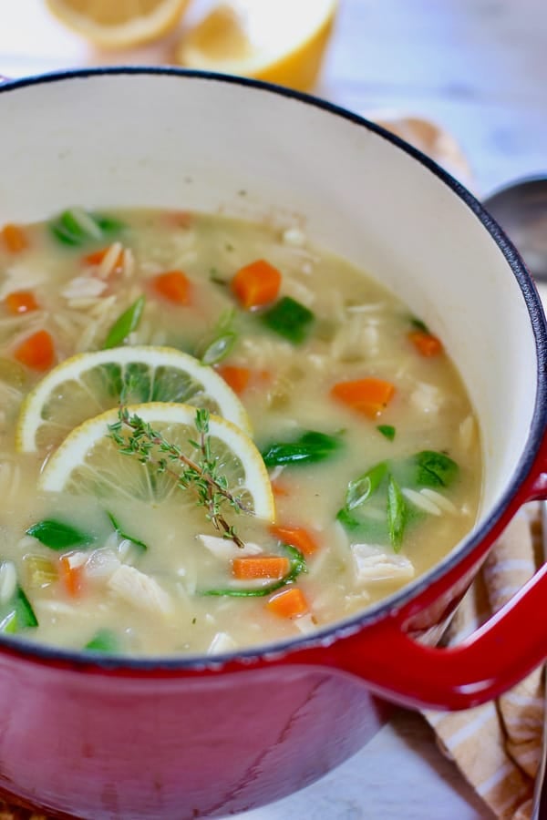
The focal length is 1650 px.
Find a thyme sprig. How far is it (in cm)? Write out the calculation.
Pixel: (189, 466)
Edge pixels: (119, 412), (243, 543)
Span in pixels = sqrt((243 - 119)^2 + (543 - 412)^2) = 180 px
True span: about 4.5 cm
Distance from the camera = focal length * true span / span in pixels = 1650 * 4.5 / 180 = 41.2 cm
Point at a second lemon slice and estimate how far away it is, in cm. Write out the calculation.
Pixel: (146, 478)
Edge pixels: (51, 456), (264, 466)
Span in pixels = sqrt((264 - 51)^2 + (466 - 456)^2) = 213 px
True span: about 5.5 cm
Distance from the camera = focal length * true span / span in pixels = 1650 * 5.5 / 213 = 42.6 cm
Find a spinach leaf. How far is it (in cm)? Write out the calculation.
Pixel: (302, 449)
Edge pixels: (263, 456), (341, 442)
Span in pixels = sqrt((341 - 263)^2 + (456 - 442)^2) = 79 px
True span: about 2.1 cm
Distance from the camera = focal length * true span / span in pixels = 1650 * 2.1 / 79 = 43.9 cm
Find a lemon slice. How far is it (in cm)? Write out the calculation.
Pixel: (108, 385)
Edge pixels: (21, 407), (220, 376)
Span in pixels = sqrt((220 - 21)^2 + (407 - 376)^2) = 201 px
True span: about 5.4 cm
Distance from the camera = focal length * true span / span in pixels = 1650 * 5.4 / 201 = 44.3 cm
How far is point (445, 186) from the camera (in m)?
0.445
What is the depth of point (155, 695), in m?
0.331
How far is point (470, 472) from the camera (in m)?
0.441
